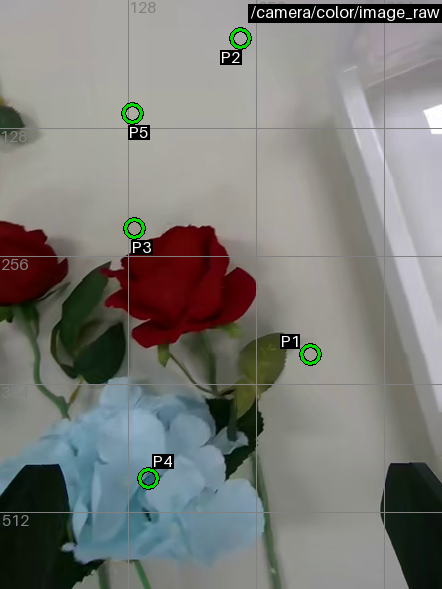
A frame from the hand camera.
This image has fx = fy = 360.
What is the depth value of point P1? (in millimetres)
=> Roughly 260 millimeters.
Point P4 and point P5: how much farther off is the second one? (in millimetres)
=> Roughly 86 millimeters.
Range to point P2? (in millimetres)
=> Roughly 265 millimeters.
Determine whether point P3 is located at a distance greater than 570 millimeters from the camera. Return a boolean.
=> False
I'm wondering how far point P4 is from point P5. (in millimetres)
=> Roughly 264 millimeters.
